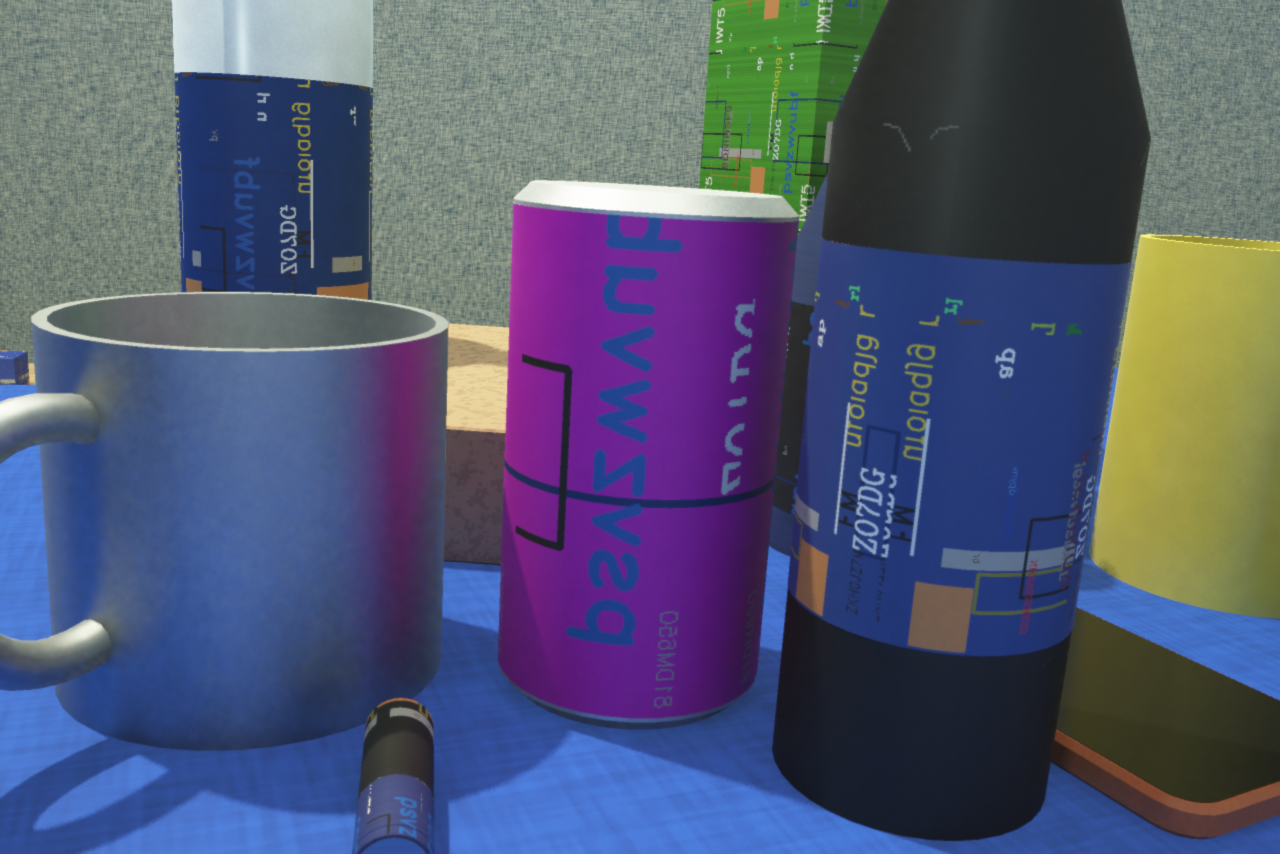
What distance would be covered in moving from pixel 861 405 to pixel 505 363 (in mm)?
263

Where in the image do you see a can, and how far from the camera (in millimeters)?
(641, 446), 241 millimeters

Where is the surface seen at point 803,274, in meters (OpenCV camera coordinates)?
(0.053, -0.050, 0.366)

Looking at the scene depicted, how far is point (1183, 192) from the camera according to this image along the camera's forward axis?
10.662ft

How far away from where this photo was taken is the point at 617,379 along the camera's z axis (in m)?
0.238

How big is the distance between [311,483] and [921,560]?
12.4 cm

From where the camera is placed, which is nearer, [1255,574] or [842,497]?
[842,497]

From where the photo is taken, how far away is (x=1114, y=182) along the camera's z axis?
0.200 m

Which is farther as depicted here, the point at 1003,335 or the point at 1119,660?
the point at 1119,660

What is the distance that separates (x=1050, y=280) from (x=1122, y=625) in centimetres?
18.2

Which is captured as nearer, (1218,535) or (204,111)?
(1218,535)

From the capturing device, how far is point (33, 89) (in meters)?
3.172

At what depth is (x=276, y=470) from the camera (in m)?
0.230

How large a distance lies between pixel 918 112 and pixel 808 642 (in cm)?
10.7

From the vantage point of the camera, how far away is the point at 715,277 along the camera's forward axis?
23.5 centimetres

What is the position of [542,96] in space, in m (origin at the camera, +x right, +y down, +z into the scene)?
(-0.275, -0.934, 3.181)

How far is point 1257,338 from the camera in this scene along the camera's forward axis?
0.340 m

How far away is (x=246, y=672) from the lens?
23.8 cm
